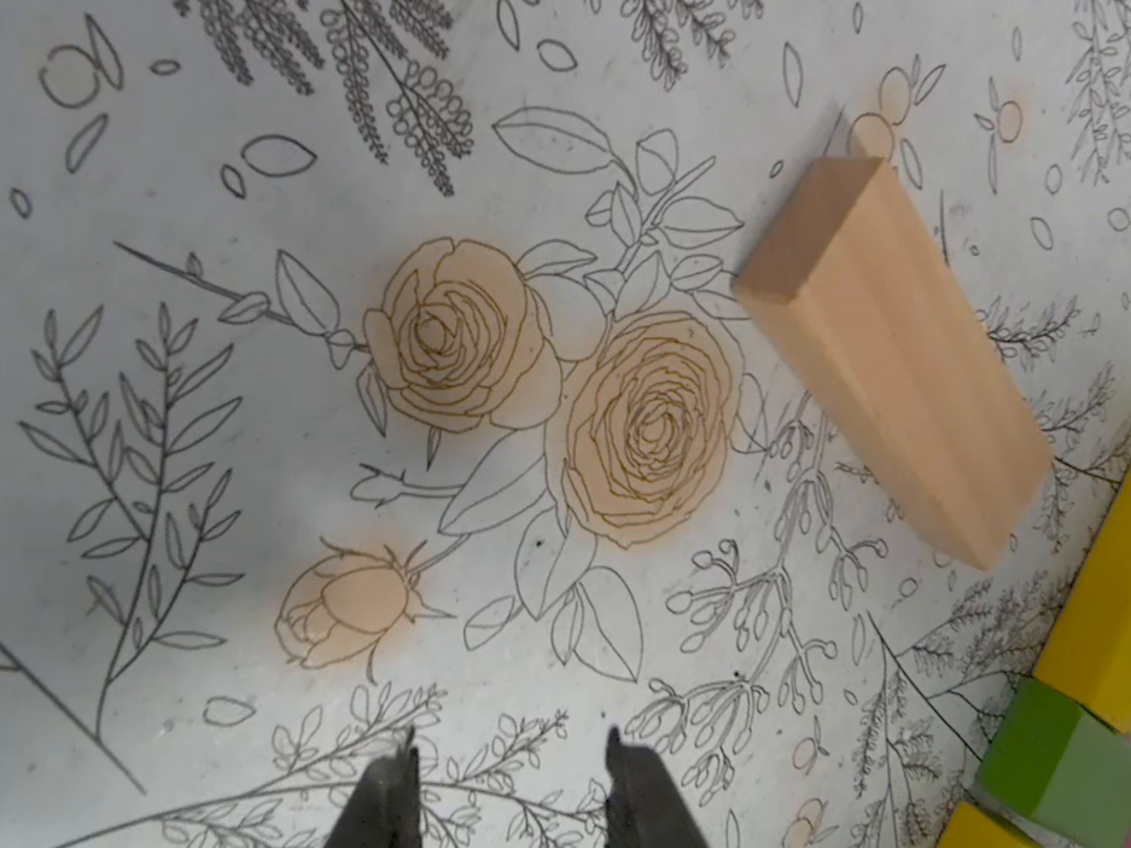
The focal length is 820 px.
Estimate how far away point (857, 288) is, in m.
0.138
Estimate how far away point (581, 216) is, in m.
0.124
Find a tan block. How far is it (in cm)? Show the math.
Pixel: (893, 358)
Edges: (823, 410), (978, 320)
Apparent span = √((978 − 823)² + (410 − 320)²) = 179 px
Actual span ≈ 3.4 cm
Depth = focal length × actual span / apparent span = 820 × 3.4 / 179 = 15.6 cm
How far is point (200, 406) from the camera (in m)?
0.102
